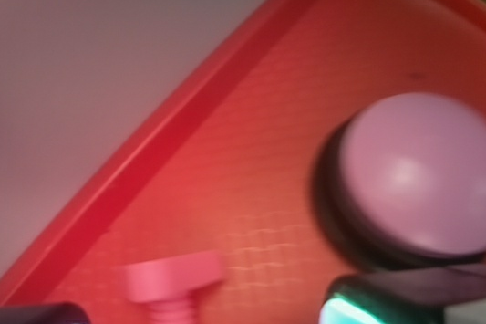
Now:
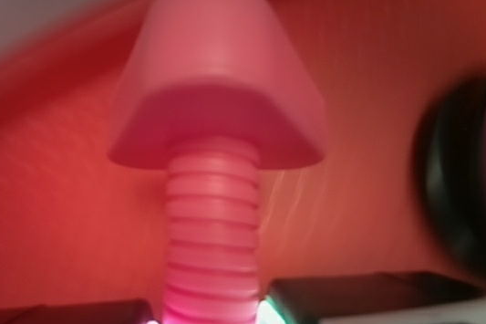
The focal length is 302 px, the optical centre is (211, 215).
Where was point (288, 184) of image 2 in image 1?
[232, 278]
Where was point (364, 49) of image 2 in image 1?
[252, 153]
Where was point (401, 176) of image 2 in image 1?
[316, 237]
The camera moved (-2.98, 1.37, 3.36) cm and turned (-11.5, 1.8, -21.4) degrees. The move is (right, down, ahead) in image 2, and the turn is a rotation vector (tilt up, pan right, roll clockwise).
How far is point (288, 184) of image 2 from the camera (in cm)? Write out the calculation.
Match in image 1: (232, 278)
Lens distortion: small
Without the rotation = (232, 278) rotated by (11.5, -1.8, 21.4) degrees = (210, 219)
Parallax in x = 210 - 288 = -78 px
Pixels from centre = 210 - 211 = -1 px
Depth = (focal length × move right - pixels from centre × move ahead) / parallax = (302 × (-2.98) - (-1) × 3.36) / (-78) = (-899.96 - (-3.36)) / (-78) = -896.6 / (-78) = 11.5 cm
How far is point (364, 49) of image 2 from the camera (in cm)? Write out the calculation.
Match in image 1: (252, 153)
Lens distortion: too large to triangulate
Estimated depth ≈ 11.9 cm
